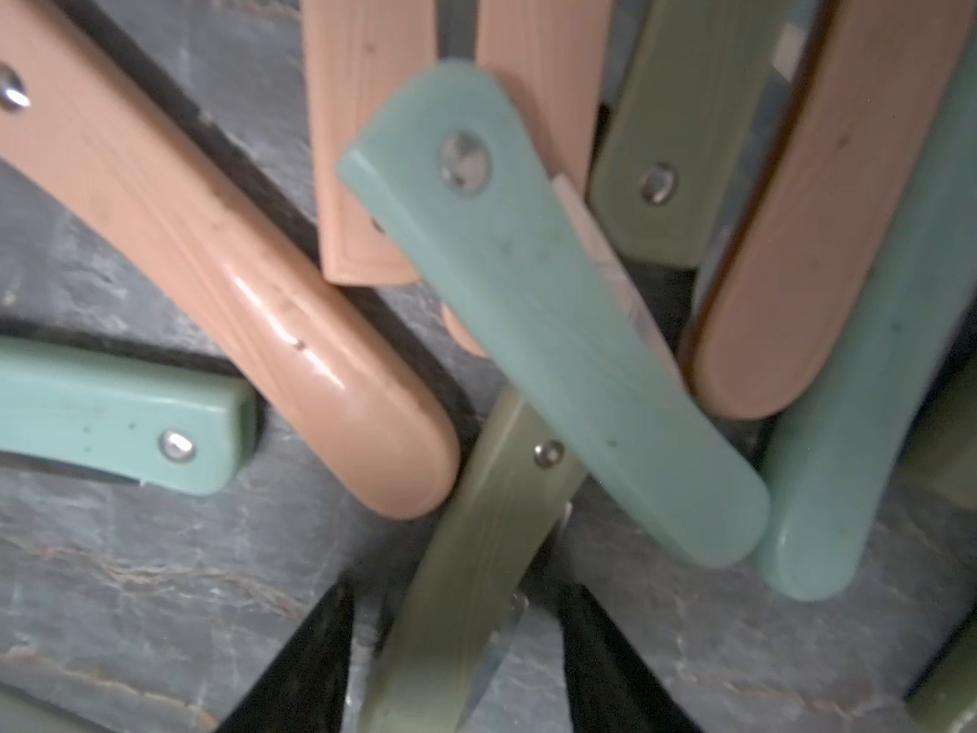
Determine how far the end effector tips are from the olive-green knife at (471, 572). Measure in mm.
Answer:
20 millimeters
